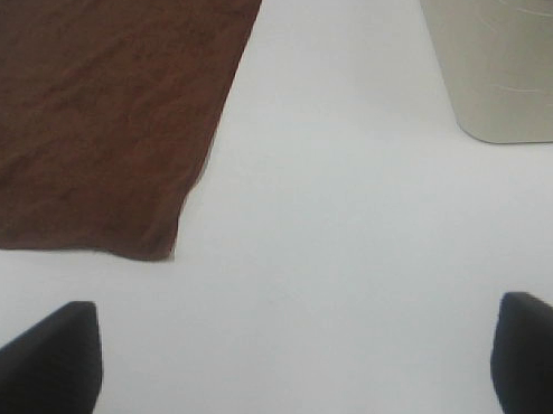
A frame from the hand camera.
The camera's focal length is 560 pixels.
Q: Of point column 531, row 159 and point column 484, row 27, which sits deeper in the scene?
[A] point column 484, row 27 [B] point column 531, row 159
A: B
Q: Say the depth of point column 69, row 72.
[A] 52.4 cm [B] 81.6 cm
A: A
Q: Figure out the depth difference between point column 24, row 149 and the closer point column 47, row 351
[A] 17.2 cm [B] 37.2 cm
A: B
